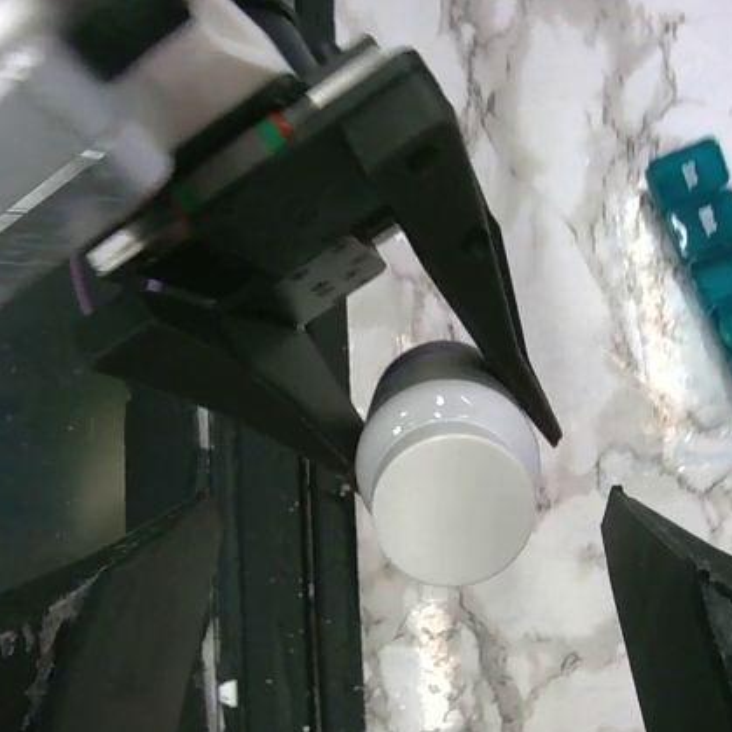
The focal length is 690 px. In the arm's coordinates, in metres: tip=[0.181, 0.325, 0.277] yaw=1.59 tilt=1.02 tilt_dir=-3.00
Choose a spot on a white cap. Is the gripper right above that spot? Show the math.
White cap: pixel (446, 460)
Going straight down, the gripper lands at: (419, 512)
Offset right in the picture ≈ 0.007 m
Offset up in the picture ≈ 0.012 m
Picture right, in the arm's axes = (cos(yaw), sin(yaw)) = (cos(1.59), sin(1.59)) = (-0.019, 1.000)
Picture up, in the arm's axes = (-sin(yaw), cos(yaw)) = (-1.000, -0.019)
Move = offset right × picture right + offset up × picture up = 0.007 × (-0.019, 1.000) + 0.012 × (-1.000, -0.019) = (-0.012, 0.007) m
Target = tip + move = (0.181, 0.325) + (-0.012, 0.007) = (0.169, 0.332) m
Length of the move = √((-0.012)² + 0.007²) = 0.014 m
Lined up (within 0.02 m)? 0.014 < 0.02, so yes
